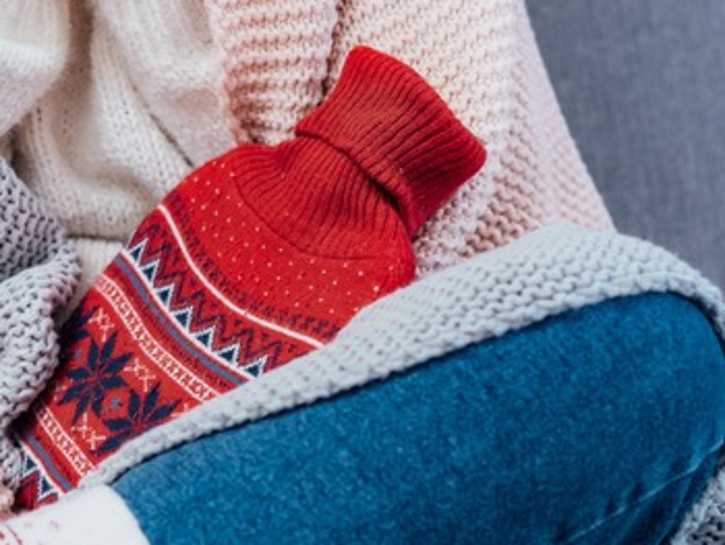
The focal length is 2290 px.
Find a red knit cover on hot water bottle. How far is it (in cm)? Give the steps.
Position in the image: (247, 268)
Edges: (19, 479), (442, 102)
Size in pixels = sqrt((442 - 19)^2 + (479 - 102)^2) = 567 px
True size: about 26.2 cm
Depth = focal length * true size / size in pixels = 2290 * 26.2 / 567 = 105.8 cm
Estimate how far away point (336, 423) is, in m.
0.886
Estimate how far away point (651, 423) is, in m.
0.896
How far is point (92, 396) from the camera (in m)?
1.057
